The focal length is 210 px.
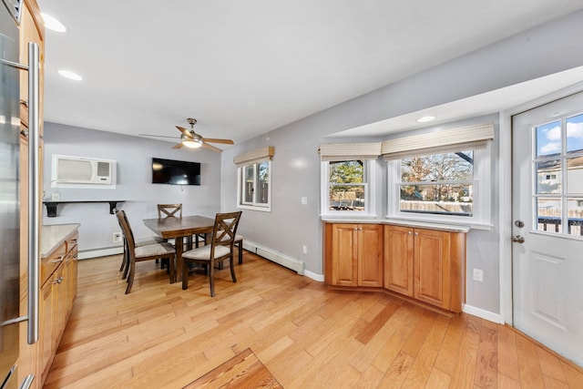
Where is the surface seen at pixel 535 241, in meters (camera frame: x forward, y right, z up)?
(1.72, 2.04, -0.40)

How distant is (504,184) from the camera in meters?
1.86

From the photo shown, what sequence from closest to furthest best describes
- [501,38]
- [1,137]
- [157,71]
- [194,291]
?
[1,137]
[501,38]
[157,71]
[194,291]

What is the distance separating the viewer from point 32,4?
0.80 metres

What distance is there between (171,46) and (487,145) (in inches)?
114

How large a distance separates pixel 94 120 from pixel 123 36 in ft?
8.28

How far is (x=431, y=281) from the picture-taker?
208 centimetres

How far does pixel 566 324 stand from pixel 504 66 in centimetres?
196

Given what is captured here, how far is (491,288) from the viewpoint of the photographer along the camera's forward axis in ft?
6.34

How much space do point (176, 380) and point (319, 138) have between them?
2.72 m

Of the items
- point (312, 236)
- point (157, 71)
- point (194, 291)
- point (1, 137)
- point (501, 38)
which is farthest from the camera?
point (312, 236)

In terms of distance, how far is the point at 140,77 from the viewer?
2.00 metres

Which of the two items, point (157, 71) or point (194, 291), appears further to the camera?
point (194, 291)

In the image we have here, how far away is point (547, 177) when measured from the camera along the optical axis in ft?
5.44

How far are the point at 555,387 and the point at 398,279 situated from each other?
1.15 meters

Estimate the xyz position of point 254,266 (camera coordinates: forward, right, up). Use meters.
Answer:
(3.30, -0.59, -1.16)

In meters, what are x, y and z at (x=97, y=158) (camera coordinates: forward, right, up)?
(3.60, -3.40, 0.62)

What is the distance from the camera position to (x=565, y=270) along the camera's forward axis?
1541 mm

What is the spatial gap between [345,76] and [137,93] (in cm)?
229

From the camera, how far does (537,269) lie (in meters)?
1.70

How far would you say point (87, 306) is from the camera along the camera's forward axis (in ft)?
6.82

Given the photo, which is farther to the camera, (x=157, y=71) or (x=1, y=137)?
(x=157, y=71)

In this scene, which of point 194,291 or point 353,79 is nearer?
point 353,79
